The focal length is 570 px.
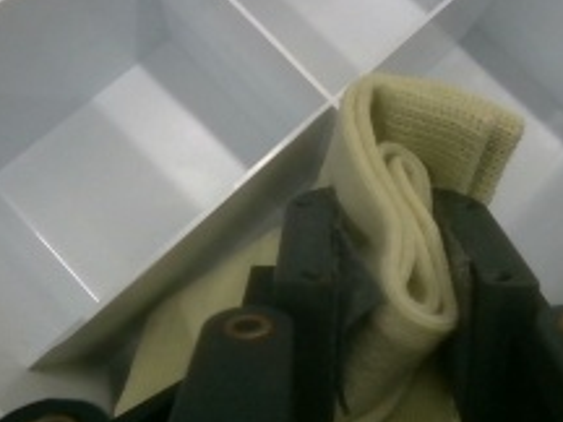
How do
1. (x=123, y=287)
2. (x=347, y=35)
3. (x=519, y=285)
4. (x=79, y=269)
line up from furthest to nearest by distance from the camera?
(x=347, y=35)
(x=79, y=269)
(x=123, y=287)
(x=519, y=285)

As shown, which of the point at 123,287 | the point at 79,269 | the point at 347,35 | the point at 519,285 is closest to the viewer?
the point at 519,285

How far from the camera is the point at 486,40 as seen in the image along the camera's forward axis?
18.1cm

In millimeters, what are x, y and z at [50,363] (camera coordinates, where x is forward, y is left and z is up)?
(111, 43, -29)

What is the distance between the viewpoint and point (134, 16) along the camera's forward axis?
0.154m

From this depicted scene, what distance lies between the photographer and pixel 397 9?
183mm

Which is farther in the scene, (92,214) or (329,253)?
(92,214)

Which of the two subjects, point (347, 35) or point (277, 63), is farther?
point (347, 35)

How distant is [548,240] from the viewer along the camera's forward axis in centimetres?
15.5

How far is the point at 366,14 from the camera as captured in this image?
18.2 centimetres

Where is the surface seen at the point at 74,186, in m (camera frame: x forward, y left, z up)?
(0.166, 0.058, 0.007)

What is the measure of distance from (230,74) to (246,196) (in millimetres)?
48

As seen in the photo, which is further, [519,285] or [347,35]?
[347,35]

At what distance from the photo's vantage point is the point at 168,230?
164 mm

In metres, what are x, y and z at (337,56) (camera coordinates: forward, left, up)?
(0.179, -0.018, 0.050)

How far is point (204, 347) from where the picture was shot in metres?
0.066

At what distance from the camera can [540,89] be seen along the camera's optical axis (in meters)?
0.177

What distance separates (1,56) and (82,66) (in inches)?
1.05

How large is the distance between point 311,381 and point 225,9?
0.085m

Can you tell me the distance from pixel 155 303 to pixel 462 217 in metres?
0.064

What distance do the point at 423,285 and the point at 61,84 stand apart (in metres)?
0.116

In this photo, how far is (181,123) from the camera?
171 millimetres

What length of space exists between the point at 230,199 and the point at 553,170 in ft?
0.368
